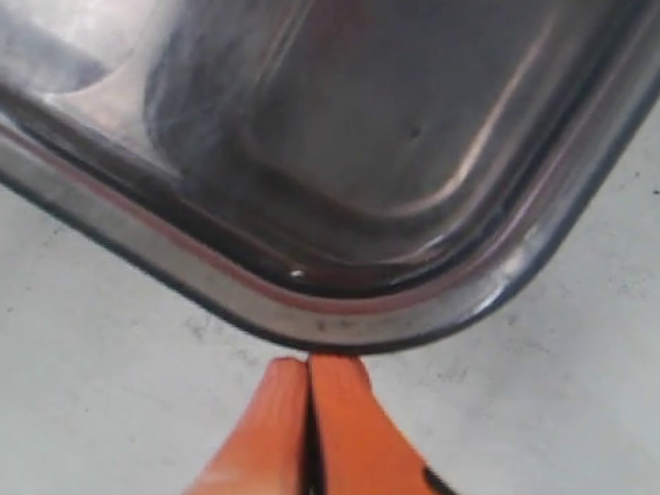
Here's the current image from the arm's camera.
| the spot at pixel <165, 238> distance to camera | 5.2 inches |
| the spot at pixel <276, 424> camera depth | 3.6 inches |
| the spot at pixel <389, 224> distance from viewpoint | 7.6 inches |
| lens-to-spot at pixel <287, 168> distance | 7.7 inches |
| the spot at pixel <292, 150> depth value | 7.6 inches |
